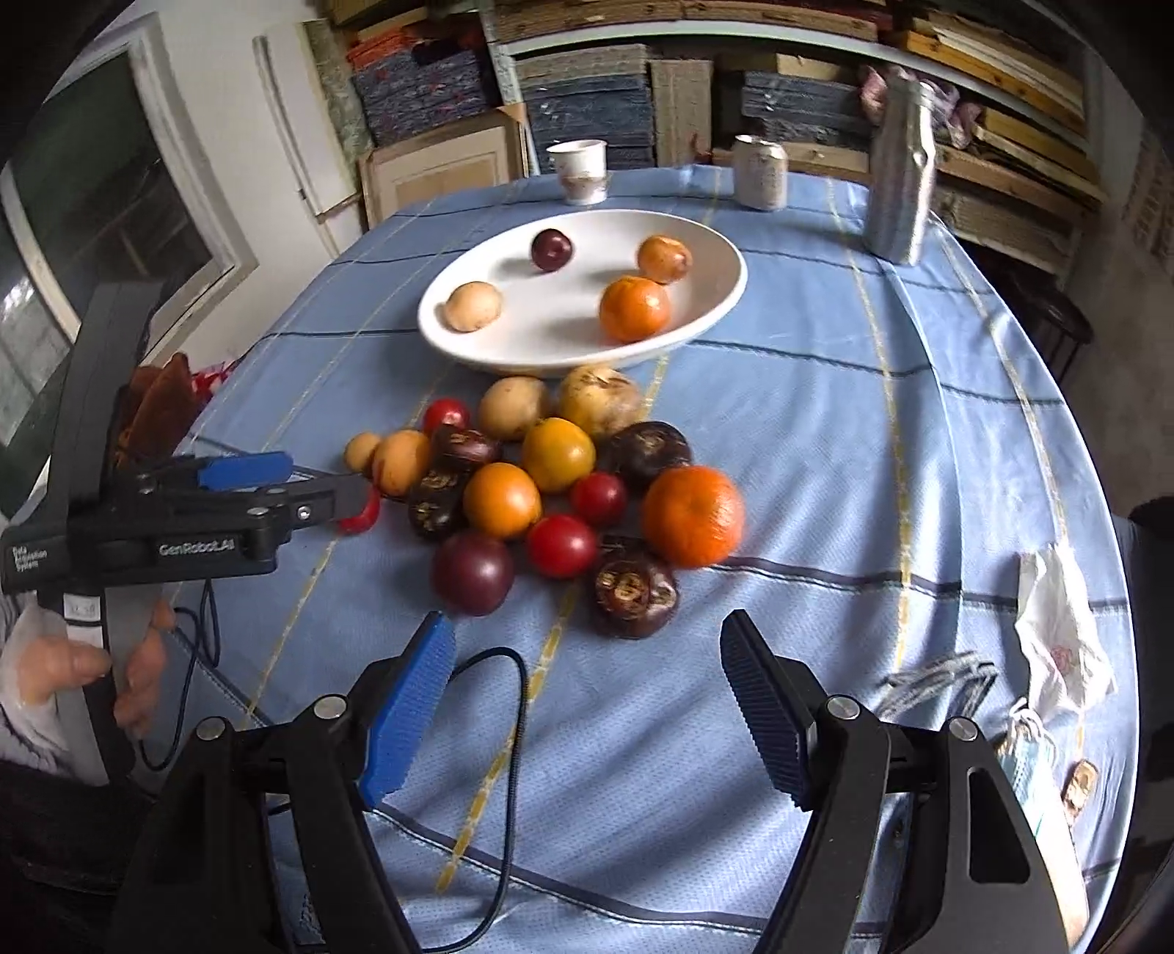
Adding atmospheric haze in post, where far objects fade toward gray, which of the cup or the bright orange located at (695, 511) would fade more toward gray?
the cup
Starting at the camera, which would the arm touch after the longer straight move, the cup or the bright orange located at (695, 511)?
the cup
